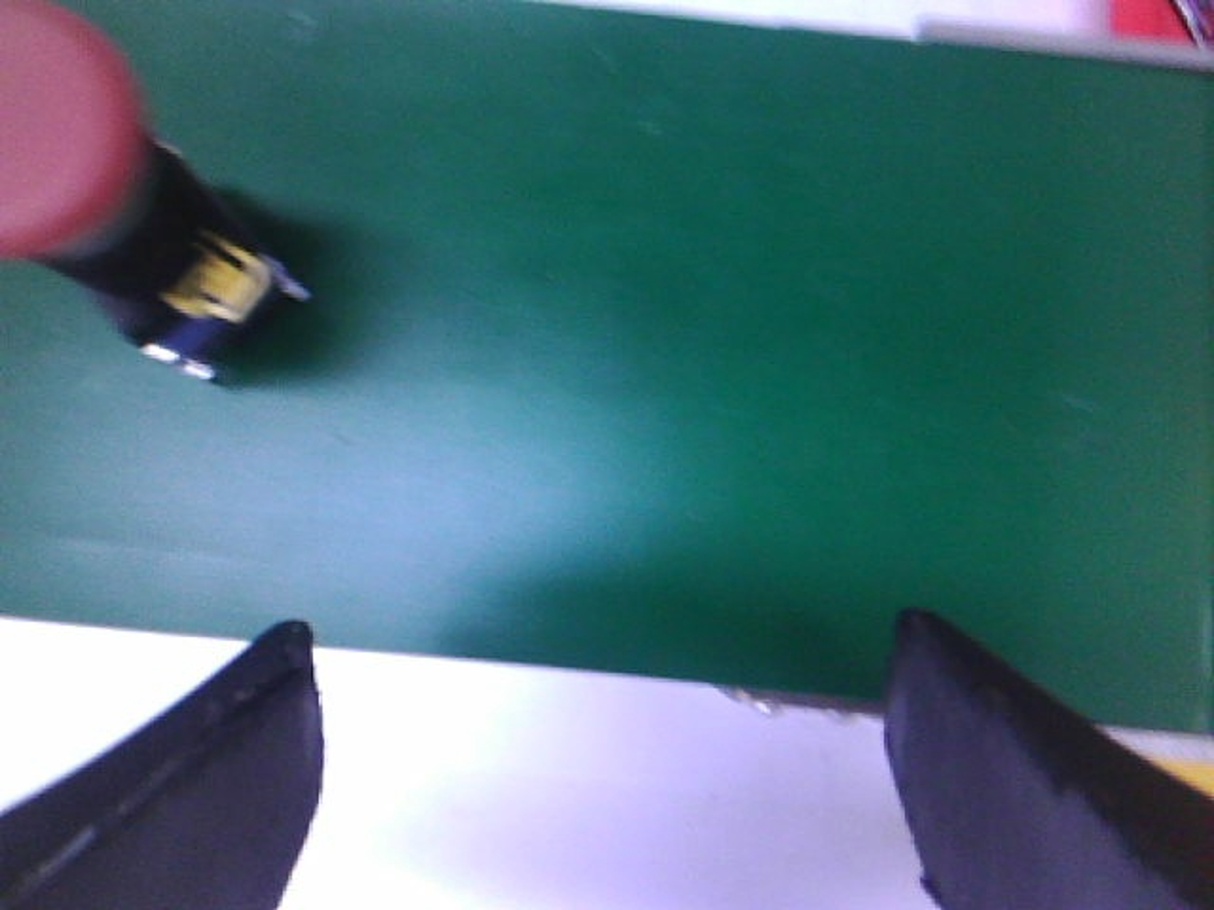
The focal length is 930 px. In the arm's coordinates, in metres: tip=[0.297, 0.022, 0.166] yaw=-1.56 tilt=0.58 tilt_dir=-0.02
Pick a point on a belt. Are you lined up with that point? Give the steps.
Belt: at (666, 342)
Spot straight below the gripper: (615, 670)
Offset right in the picture ≈ 0.013 m
Offset up in the picture ≈ 0.071 m
Picture right, in the arm's axes = (cos(yaw), sin(yaw)) = (cos(-1.56), sin(-1.56)) = (0.011, -1.000)
Picture up, in the arm's axes = (-sin(yaw), cos(yaw)) = (1.000, 0.011)
Move = offset right * picture right + offset up * picture up = 0.013 * (0.011, -1.000) + 0.071 * (1.000, 0.011) = (0.071, -0.012) m
Target = tip + move = (0.297, 0.022) + (0.071, -0.012) = (0.368, 0.010) m
Distance to move = sqrt(0.071^2 + (-0.012)^2) = 0.072 m
Lined up (within 0.02 m)? 0.072 >= 0.02, so no
